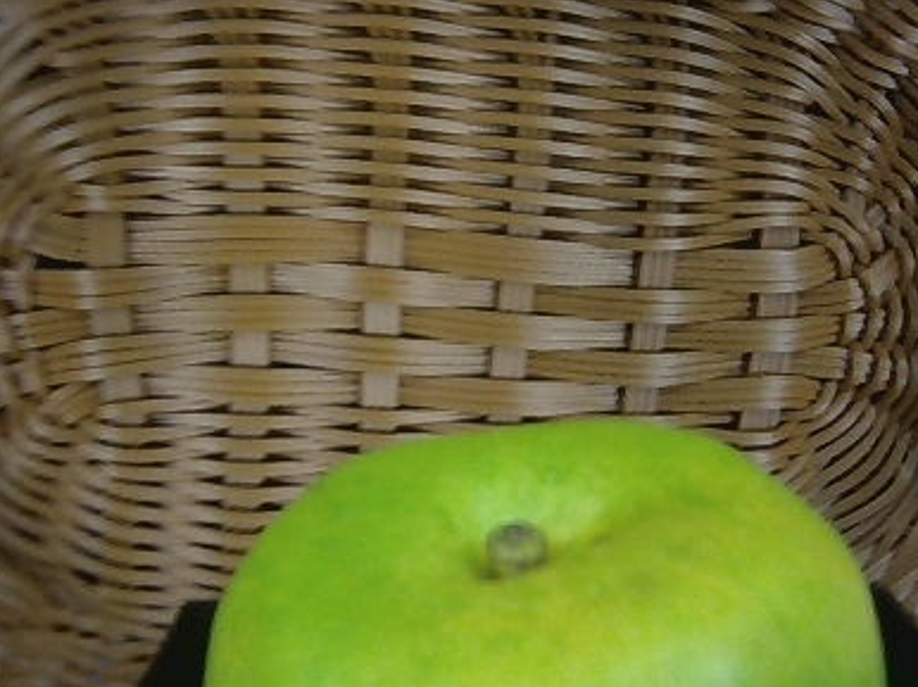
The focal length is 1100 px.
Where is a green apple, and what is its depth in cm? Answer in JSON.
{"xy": [571, 612], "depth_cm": 14.1}
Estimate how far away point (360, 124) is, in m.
0.255
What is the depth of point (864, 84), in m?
0.281
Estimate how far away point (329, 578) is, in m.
0.150
